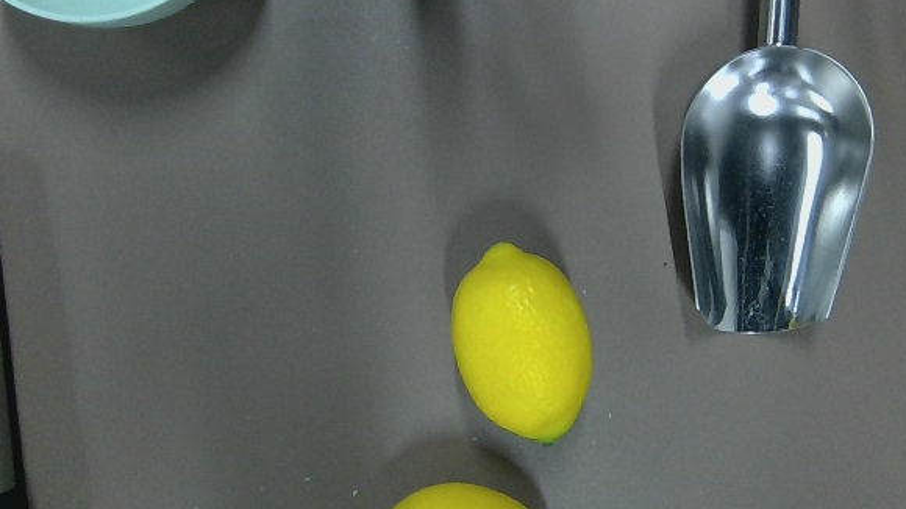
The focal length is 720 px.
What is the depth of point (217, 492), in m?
0.36
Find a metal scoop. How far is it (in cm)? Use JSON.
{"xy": [778, 133], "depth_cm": 36.4}
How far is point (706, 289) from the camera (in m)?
0.37
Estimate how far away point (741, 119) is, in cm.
36.4
